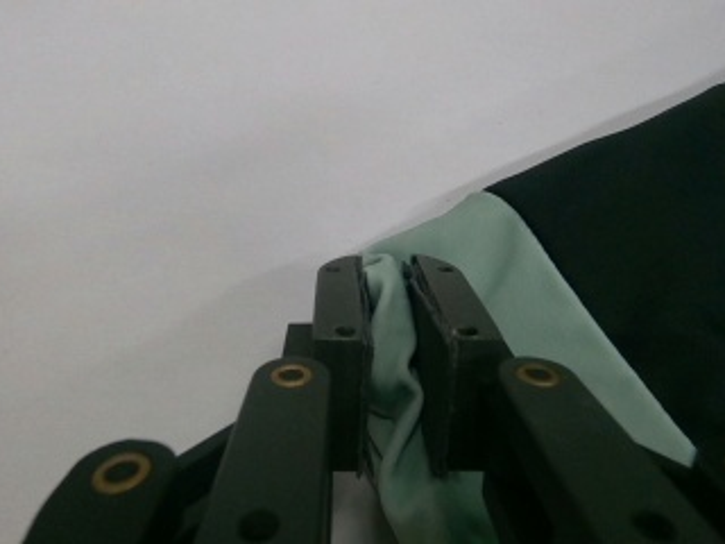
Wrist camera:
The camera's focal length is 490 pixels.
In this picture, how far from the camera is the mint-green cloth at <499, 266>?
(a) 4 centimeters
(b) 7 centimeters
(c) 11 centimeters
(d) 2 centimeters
c

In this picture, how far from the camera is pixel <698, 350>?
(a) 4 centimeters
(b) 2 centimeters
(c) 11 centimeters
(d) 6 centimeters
c

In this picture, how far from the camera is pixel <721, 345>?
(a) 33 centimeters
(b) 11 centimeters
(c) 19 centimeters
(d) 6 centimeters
b

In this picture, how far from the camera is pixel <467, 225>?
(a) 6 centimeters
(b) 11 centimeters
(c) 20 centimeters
b

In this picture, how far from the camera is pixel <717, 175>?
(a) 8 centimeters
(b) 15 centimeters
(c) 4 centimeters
b

